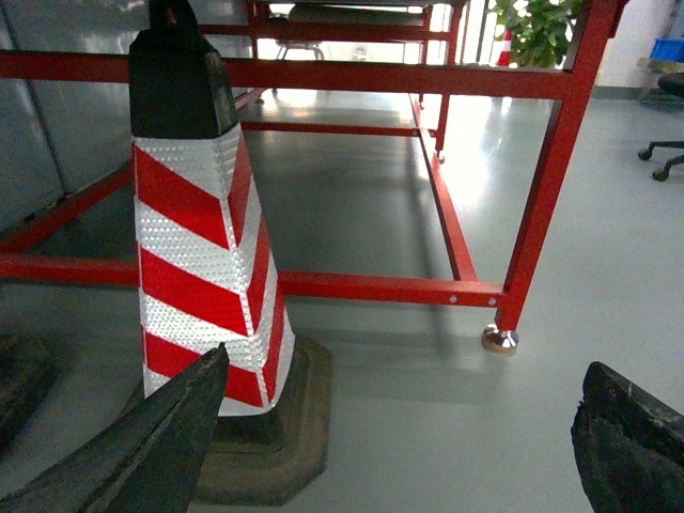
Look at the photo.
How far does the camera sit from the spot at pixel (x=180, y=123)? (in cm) 48.6
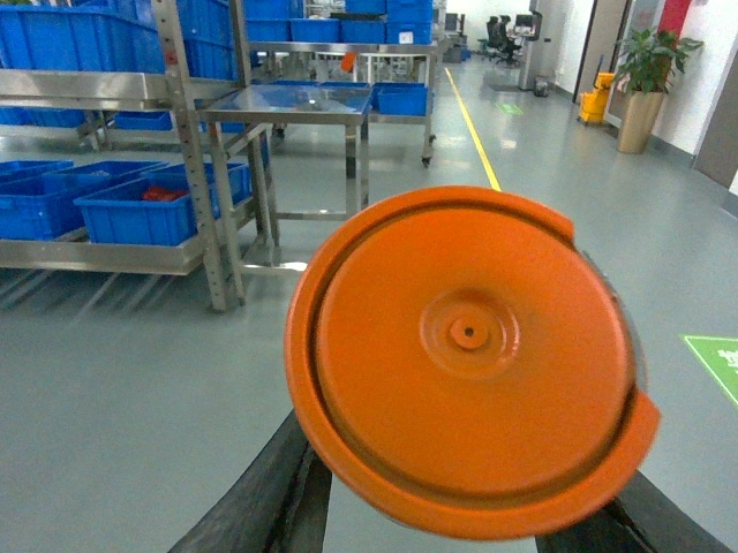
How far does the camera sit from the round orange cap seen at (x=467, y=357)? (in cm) 6.7
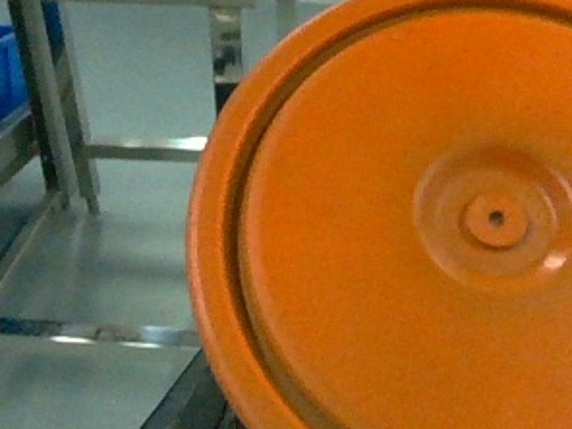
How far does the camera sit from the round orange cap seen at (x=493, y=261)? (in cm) 6.6
